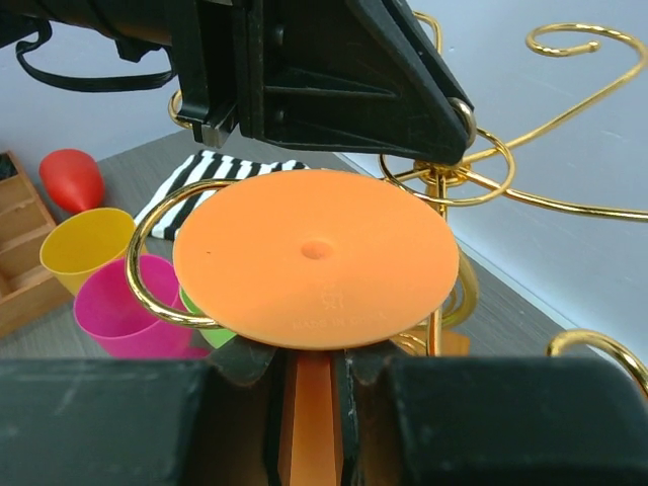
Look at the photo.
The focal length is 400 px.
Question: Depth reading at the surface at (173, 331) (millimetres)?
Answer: 322

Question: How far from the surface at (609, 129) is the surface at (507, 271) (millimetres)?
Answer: 221

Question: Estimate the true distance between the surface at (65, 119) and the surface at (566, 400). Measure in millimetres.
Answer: 855

